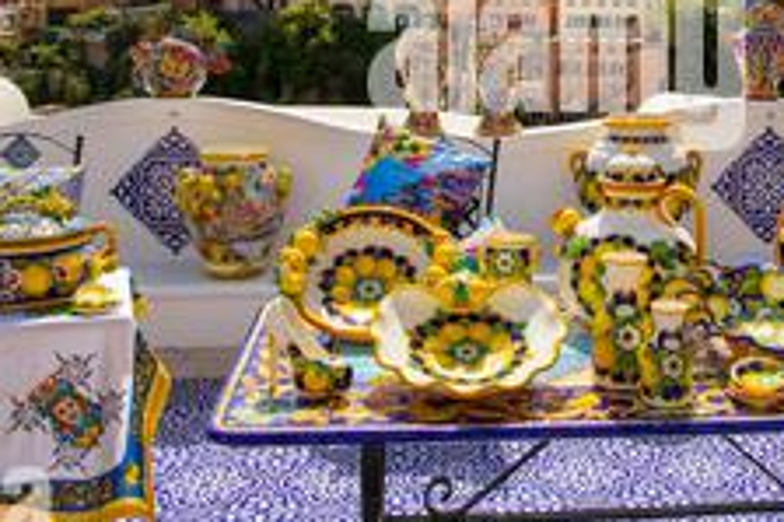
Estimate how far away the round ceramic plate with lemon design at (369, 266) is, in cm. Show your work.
Endpoints: (408, 210), (309, 326)
Actual size ≈ 31.3 cm
Size in the image = √((408 - 309)² + (326 - 210)²) = 153 px
Focal length ≈ 1120 px
Depth = focal length · actual size / size in the image = 1120 · 31.3 / 153 = 229.1 cm
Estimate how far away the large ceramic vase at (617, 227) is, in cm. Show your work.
Endpoints: (578, 156), (578, 319)
Actual size ≈ 30.3 cm
Size in the image = 319 - 156 = 163 px
Depth = focal length · actual size / size in the image = 1120 · 30.3 / 163 = 208.2 cm
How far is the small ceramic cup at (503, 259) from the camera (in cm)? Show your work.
Endpoints: (479, 256), (536, 257)
Actual size ≈ 11.0 cm
Size in the image = √((536 - 479)² + (257 - 256)²) = 57 px
Depth = focal length · actual size / size in the image = 1120 · 11.0 / 57 = 216.1 cm
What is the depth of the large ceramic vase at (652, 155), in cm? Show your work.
Endpoints: (571, 180), (700, 155)
Actual size ≈ 37.8 cm
Size in the image = √((700 - 571)² + (180 - 155)²) = 131 px
Depth = focal length · actual size / size in the image = 1120 · 37.8 / 131 = 323.2 cm
